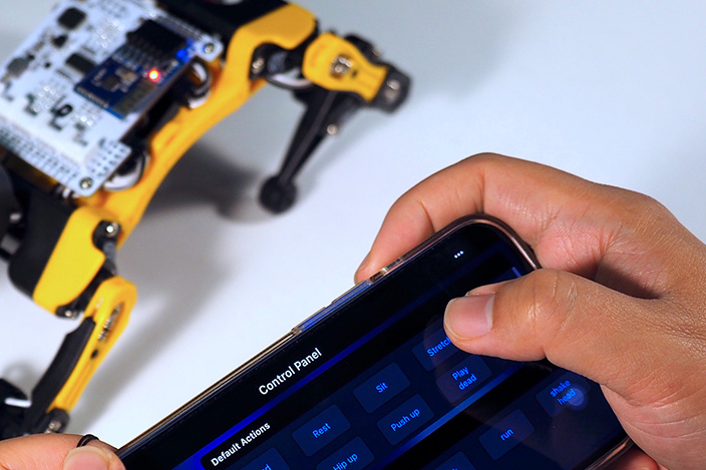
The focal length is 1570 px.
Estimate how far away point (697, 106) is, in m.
0.531
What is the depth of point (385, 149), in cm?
52.8
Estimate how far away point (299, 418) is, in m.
0.367
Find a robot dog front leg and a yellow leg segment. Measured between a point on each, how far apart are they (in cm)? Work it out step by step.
Robot dog front leg: at (0, 412), depth: about 44.7 cm
Yellow leg segment: at (101, 336), depth: about 44.4 cm
Difference in the image plane: about 3.6 cm
Depth difference = 44.7 - 44.4 = 0.3 cm
Straight-line distance = sqrt(difference in the image plane^2 + depth difference^2) = sqrt(3.6^2 + 0.3^2) = 3.6 cm
